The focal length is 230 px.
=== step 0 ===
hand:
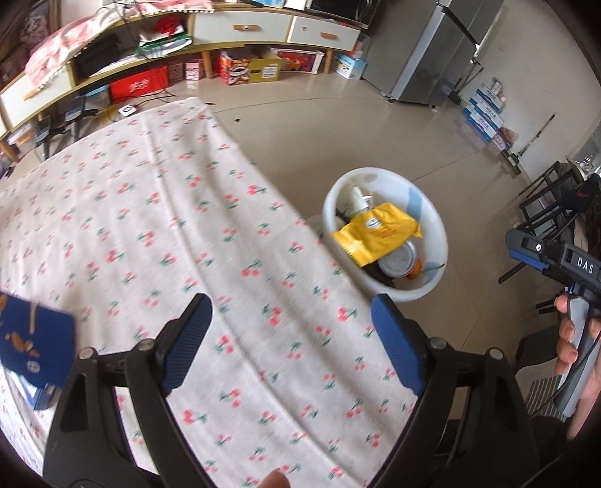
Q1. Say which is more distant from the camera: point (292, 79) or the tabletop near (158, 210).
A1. point (292, 79)

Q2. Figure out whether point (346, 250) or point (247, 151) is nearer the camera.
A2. point (346, 250)

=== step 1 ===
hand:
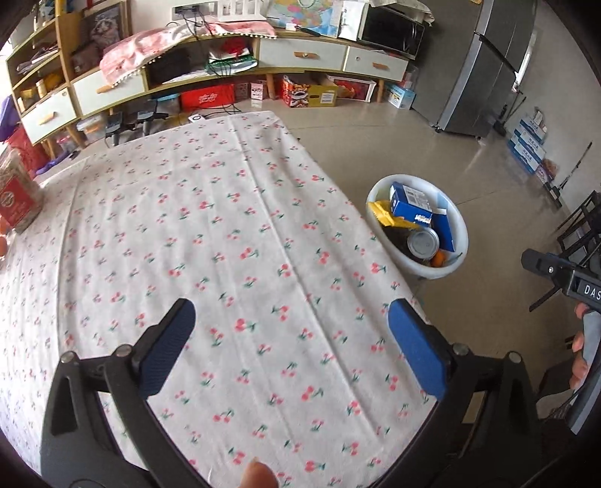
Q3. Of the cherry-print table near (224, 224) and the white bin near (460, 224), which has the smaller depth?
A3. cherry-print table

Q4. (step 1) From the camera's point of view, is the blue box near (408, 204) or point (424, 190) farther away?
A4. point (424, 190)

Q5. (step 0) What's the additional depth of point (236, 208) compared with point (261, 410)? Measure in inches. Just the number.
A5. 3.3

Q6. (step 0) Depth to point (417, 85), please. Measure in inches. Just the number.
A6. 44.2

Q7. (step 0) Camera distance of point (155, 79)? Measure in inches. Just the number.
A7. 29.0

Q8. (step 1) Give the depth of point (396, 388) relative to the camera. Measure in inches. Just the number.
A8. 6.7

